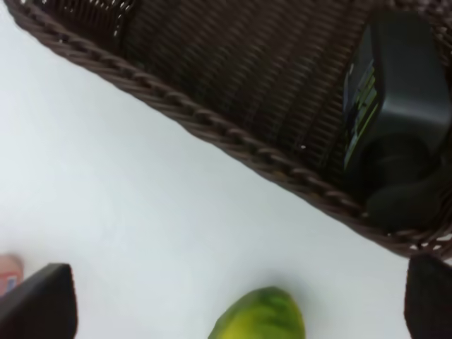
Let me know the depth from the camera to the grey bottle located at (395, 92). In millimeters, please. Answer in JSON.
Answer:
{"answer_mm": 206}
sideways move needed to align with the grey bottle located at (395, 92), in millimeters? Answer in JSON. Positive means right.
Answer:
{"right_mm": 78}
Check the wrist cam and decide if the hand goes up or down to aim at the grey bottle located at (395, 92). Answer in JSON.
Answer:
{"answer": "up"}
